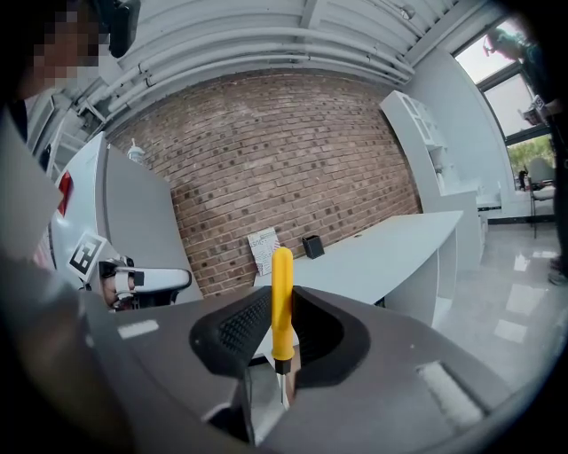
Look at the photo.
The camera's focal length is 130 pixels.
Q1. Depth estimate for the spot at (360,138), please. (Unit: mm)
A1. About 1041 millimeters from the camera.

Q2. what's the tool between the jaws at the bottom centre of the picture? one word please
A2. screwdriver

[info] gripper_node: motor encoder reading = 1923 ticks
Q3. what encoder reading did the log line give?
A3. the encoder reading was 1923 ticks.

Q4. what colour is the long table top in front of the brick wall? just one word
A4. white

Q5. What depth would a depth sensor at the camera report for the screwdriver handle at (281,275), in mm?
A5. 113 millimeters, roughly.

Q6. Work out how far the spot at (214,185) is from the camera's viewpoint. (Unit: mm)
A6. Somewhere near 829 millimeters.

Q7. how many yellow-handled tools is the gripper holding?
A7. the gripper is holding one.

